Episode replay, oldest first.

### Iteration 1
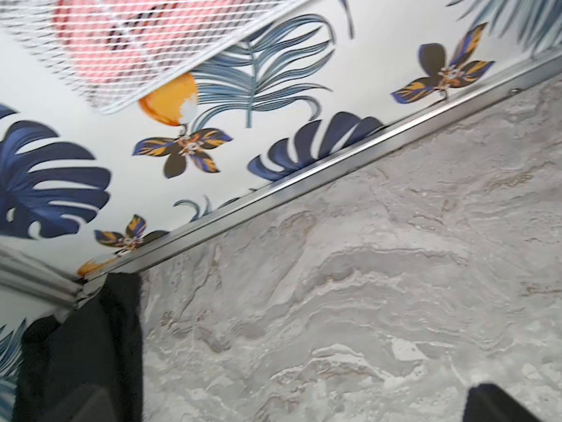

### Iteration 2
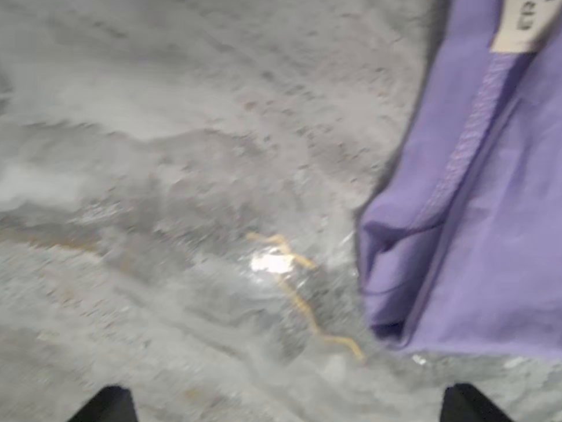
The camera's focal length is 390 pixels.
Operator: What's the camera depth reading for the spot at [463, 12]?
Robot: 10.7 cm.
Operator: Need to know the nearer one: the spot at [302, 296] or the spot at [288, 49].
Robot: The spot at [288, 49].
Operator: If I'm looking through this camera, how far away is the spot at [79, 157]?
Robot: 13.7 cm.
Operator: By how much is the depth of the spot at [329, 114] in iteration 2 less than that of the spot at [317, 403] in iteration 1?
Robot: 30.0 cm.
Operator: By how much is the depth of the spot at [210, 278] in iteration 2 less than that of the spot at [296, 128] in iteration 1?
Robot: 37.1 cm.
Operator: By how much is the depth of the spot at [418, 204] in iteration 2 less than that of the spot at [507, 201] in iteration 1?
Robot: 29.4 cm.
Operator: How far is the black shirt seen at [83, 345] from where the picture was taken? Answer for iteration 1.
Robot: 55.0 cm.
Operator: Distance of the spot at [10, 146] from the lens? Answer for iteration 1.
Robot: 45.5 cm.
